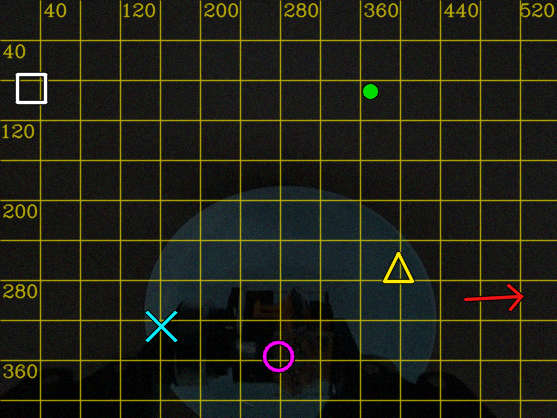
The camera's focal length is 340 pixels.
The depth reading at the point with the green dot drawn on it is 19.7 cm.
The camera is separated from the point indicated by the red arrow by 22.2 cm.
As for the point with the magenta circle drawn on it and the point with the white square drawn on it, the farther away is the point with the white square drawn on it.
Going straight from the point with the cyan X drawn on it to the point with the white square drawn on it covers 17.2 cm.
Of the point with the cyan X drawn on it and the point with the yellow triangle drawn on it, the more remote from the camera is the point with the yellow triangle drawn on it.
